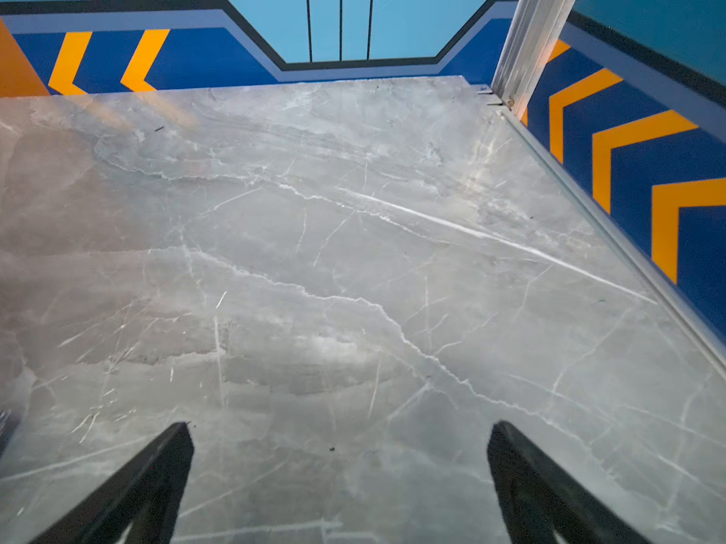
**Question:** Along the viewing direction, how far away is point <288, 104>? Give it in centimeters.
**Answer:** It's about 34.0 centimeters away.

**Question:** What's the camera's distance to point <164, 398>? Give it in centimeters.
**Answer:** It's about 15.2 centimeters away.

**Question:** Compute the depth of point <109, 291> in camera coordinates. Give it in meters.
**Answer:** Around 0.184 meters.

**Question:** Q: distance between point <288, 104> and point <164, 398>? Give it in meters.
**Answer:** My estimate is 0.306 meters.

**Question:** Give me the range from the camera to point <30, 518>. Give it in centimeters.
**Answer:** Estimated at 12.0 centimeters.

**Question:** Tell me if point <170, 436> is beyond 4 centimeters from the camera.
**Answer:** yes

